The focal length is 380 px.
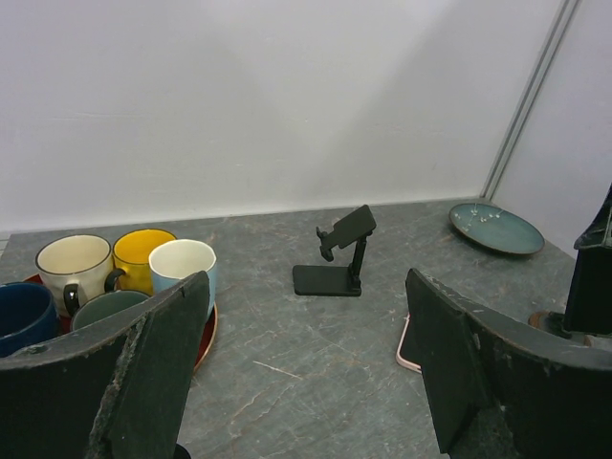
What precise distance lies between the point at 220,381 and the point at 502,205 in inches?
36.07

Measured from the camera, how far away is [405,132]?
0.88m

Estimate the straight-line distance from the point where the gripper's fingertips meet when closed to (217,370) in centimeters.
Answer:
38.7

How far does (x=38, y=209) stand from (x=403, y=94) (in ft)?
2.50

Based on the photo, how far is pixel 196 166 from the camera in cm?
74.5

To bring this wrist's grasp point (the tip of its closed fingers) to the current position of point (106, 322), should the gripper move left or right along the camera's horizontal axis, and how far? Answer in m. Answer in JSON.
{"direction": "left", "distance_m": 0.050}

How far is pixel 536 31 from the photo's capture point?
0.85 meters

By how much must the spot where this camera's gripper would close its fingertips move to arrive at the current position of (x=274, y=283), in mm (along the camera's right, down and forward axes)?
(-60, 69, 485)

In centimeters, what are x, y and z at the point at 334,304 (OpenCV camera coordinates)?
(3.7, 11.9, 61.3)

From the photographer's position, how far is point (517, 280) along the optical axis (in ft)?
2.42

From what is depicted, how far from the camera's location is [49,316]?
1.394ft

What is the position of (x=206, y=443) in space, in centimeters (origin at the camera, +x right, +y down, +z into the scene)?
(-11.5, 23.0, 40.4)

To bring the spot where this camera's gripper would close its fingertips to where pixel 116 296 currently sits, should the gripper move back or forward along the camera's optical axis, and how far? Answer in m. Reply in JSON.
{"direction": "forward", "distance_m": 0.298}

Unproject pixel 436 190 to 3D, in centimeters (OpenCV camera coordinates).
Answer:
(33.9, -11.1, 101.7)

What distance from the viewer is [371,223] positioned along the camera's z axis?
1.888 ft

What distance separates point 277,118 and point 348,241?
0.32 m

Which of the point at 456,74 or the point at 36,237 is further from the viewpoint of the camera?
the point at 456,74

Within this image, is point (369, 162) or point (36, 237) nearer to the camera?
point (36, 237)

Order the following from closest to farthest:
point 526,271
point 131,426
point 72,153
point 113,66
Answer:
point 131,426 < point 113,66 < point 72,153 < point 526,271

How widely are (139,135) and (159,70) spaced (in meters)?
0.12

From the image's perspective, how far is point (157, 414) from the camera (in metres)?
0.10

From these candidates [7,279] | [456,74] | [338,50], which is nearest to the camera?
[7,279]

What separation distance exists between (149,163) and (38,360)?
28.07 inches

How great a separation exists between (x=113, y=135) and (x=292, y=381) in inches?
20.46

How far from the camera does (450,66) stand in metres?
0.82

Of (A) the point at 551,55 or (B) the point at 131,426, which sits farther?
(A) the point at 551,55

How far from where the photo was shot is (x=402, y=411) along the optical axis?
467 millimetres
